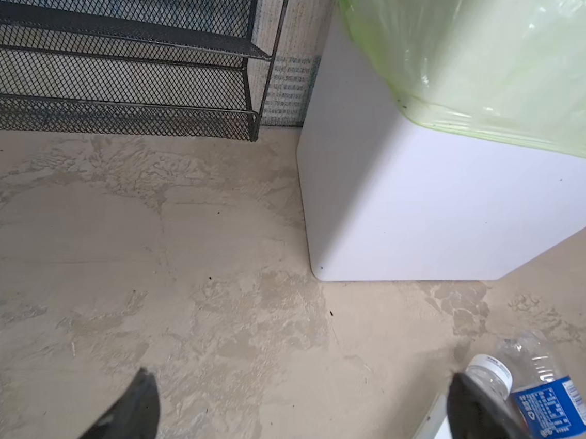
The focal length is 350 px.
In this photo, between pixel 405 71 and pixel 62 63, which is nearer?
pixel 405 71

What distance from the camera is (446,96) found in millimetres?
190

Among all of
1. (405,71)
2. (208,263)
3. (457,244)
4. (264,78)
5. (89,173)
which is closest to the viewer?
(405,71)

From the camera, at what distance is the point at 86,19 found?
1.197ft

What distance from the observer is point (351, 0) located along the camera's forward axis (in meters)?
0.262

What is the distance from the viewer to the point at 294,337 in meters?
0.364

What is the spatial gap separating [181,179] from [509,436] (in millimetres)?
417

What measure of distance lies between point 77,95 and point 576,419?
62.3cm

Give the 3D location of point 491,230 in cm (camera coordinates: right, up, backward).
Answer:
(19.4, -0.9, -33.5)

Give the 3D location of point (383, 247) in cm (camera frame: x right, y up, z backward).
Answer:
(8.9, -2.4, -34.2)

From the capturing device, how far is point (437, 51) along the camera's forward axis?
0.576 feet

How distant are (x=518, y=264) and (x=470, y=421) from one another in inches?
16.00

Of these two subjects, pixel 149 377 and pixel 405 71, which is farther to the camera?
pixel 405 71

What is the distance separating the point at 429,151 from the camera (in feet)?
0.750

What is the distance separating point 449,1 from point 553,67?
70 mm

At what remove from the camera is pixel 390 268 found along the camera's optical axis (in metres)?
0.389

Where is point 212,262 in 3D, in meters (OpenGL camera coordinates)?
(-0.088, -0.042, -0.387)

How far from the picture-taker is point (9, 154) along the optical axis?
15.78 inches

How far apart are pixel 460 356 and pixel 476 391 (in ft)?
1.178

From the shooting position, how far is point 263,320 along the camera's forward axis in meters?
0.367

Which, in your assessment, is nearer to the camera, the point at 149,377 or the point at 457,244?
the point at 149,377

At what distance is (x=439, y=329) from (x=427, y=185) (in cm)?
21.4

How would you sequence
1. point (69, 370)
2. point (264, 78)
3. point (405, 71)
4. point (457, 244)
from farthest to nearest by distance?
point (264, 78)
point (457, 244)
point (69, 370)
point (405, 71)
